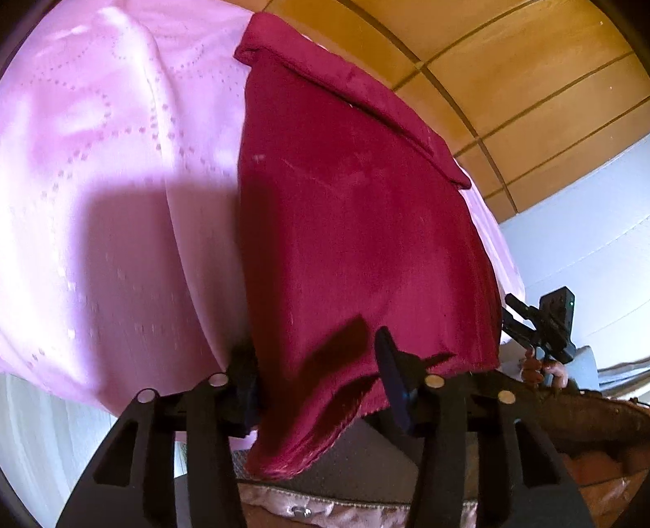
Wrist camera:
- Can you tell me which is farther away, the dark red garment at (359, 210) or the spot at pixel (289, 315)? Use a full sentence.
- As for the dark red garment at (359, 210) and the spot at pixel (289, 315), the farther away is the dark red garment at (359, 210).
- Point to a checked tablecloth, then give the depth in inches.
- I can't spot any checked tablecloth.
